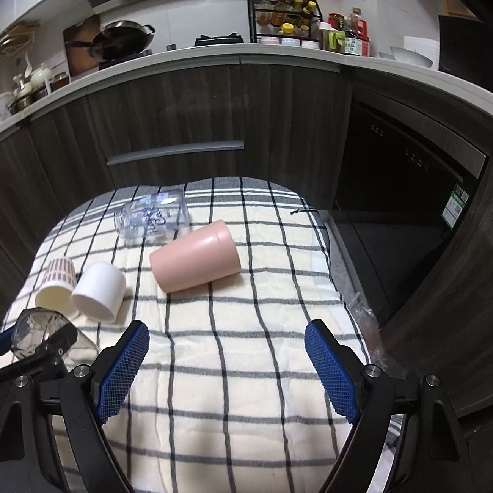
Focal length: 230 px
> Is the claim 'the metal handle is nearer the camera than the white cup near 100,292' false?
Yes.
> To make space for a caption beside the patterned paper cup near 58,283, away from the pink cup near 195,256, should the image be padded on the right or left edge?
Left.
> If two balls were rolled at equal speed straight from the camera, one to the metal handle and one to the patterned paper cup near 58,283, which object would be hit first, the metal handle or the patterned paper cup near 58,283?
The patterned paper cup.
> An arm moving in from the image's left side grabs the first object it reaches horizontally. Which is it, the patterned paper cup near 58,283 or the pink cup near 195,256?
The patterned paper cup.
